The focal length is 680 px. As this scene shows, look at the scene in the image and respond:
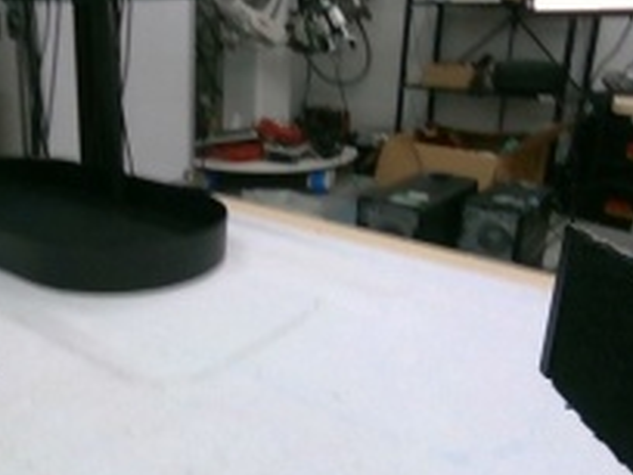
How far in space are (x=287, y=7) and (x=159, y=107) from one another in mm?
938

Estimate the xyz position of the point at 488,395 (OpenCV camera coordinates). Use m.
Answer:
(0.075, 0.071, 0.323)

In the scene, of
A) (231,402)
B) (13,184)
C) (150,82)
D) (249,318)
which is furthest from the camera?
(150,82)

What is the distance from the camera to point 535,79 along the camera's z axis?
2.864 m

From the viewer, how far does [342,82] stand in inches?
144.50

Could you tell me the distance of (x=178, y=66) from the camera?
8.438ft

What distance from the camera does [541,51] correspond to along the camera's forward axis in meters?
3.167

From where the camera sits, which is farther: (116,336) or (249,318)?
(249,318)

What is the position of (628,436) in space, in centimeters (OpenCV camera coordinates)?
(3.7, 2.4, 9.0)

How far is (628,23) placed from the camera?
9.490ft

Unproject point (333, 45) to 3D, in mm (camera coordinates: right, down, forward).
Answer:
(68, -904, 3234)

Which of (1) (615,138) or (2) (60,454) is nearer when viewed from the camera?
(2) (60,454)

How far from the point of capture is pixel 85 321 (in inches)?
14.13

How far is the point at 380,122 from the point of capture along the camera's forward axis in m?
3.652

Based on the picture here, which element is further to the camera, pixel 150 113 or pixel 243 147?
pixel 243 147

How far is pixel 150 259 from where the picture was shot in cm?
39.6

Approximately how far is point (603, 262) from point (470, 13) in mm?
3440

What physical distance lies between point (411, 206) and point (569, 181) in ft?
4.393

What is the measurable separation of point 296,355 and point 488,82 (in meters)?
2.824

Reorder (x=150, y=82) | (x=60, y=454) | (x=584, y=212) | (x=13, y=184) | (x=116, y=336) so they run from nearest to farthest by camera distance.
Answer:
1. (x=60, y=454)
2. (x=116, y=336)
3. (x=13, y=184)
4. (x=150, y=82)
5. (x=584, y=212)

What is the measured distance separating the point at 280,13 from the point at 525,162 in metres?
1.248

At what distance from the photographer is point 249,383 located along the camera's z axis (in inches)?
12.40

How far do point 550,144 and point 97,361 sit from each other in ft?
8.919
